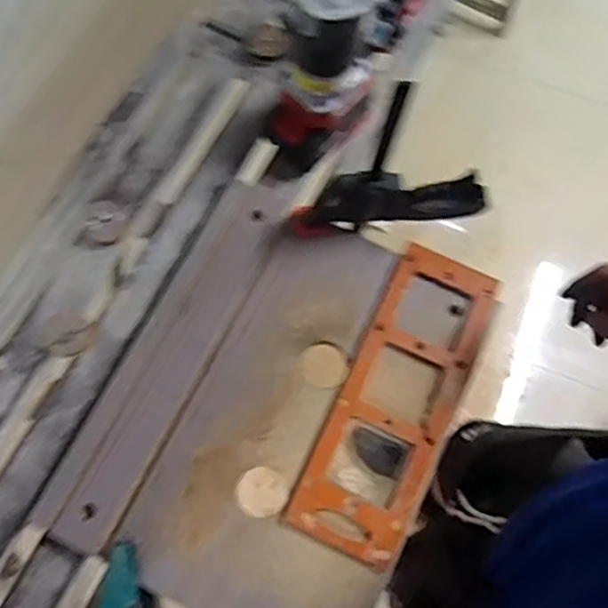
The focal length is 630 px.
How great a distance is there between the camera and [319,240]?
2.246ft

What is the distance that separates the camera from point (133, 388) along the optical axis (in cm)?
63.5

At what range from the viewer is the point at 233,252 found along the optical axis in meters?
0.673

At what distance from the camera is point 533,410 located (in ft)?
4.967

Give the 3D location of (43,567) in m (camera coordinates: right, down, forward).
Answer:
(-0.247, 0.249, 0.595)

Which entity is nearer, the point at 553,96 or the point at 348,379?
the point at 348,379

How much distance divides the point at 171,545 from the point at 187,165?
1.345 feet

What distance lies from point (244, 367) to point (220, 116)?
303 millimetres

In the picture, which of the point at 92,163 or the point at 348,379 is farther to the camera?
the point at 92,163

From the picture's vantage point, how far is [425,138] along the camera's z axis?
1777 millimetres

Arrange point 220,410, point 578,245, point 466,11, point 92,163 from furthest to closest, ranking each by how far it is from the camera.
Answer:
point 578,245, point 466,11, point 92,163, point 220,410

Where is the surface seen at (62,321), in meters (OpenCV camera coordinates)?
(-0.251, 0.018, 0.654)

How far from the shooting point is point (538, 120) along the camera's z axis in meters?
1.716

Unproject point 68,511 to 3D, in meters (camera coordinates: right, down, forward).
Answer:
(-0.226, 0.199, 0.603)

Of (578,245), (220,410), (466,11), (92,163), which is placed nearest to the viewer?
(220,410)

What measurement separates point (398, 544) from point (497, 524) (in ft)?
0.306

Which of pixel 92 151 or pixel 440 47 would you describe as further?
pixel 440 47

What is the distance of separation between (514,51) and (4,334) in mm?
1493

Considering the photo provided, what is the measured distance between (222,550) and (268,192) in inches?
14.90

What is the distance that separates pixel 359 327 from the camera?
0.675 m

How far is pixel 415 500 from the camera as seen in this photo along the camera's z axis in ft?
1.988

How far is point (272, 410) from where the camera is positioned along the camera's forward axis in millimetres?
634

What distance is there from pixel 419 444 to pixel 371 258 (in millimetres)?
207
